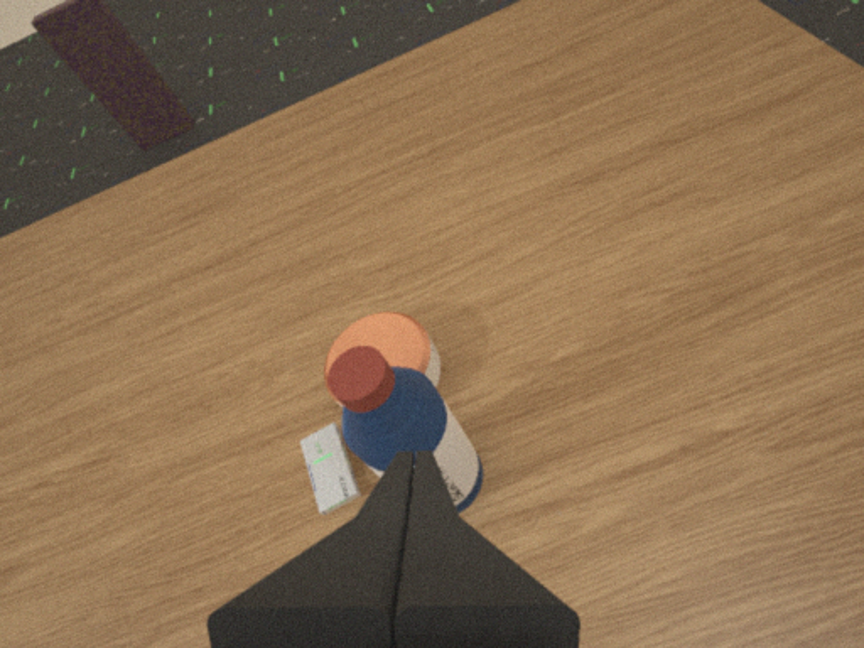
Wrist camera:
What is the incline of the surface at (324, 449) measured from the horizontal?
0 deg

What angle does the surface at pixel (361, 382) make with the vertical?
90 deg

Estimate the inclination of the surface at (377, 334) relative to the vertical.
90 deg

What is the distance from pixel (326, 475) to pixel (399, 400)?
15 cm

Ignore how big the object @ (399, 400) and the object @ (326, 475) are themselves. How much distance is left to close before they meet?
3 cm

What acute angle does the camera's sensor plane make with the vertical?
51 deg

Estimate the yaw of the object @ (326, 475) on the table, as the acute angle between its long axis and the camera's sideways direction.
67 deg

